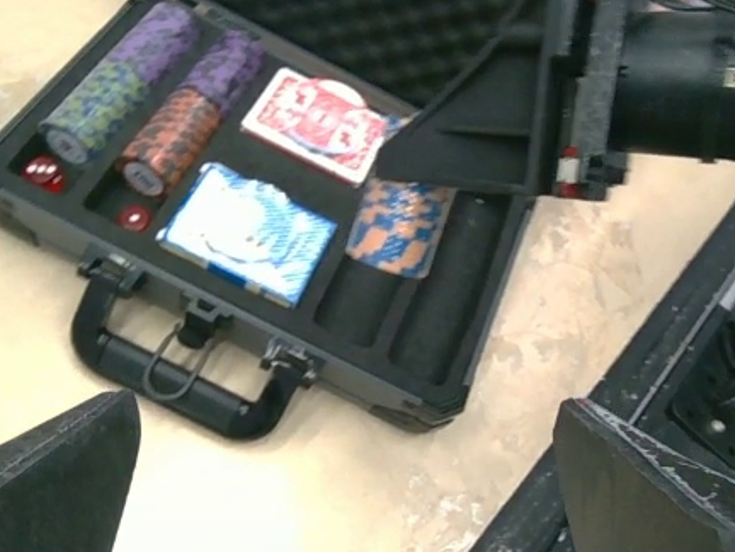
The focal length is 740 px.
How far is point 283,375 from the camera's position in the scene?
17.39 inches

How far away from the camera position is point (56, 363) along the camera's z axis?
1.479ft

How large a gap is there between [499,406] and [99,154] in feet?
1.041

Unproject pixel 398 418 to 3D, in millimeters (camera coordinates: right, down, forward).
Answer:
(20, 91, 469)

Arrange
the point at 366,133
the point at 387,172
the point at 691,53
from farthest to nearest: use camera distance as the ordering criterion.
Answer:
1. the point at 366,133
2. the point at 387,172
3. the point at 691,53

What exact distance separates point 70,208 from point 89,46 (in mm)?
133

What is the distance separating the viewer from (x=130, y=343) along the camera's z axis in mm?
446

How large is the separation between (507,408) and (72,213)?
316 millimetres

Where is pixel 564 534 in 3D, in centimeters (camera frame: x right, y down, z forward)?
(13.1, 17.2, 48.3)

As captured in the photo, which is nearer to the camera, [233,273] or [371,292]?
[233,273]

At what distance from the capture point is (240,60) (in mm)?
519

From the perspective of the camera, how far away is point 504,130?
0.299 m

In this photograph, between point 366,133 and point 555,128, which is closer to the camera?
point 555,128

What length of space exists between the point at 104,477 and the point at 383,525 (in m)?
0.352

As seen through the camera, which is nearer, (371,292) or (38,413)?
(38,413)

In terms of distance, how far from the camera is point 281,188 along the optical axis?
1.611 ft

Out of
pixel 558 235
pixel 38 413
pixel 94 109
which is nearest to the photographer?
pixel 38 413

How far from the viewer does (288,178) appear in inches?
19.57

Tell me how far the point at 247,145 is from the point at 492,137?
0.782 ft

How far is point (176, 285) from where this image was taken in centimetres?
44.0

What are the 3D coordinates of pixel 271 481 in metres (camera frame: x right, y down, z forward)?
(-0.059, 0.126, 0.451)

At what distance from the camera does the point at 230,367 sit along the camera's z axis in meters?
0.478

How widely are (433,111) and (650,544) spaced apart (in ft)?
0.808
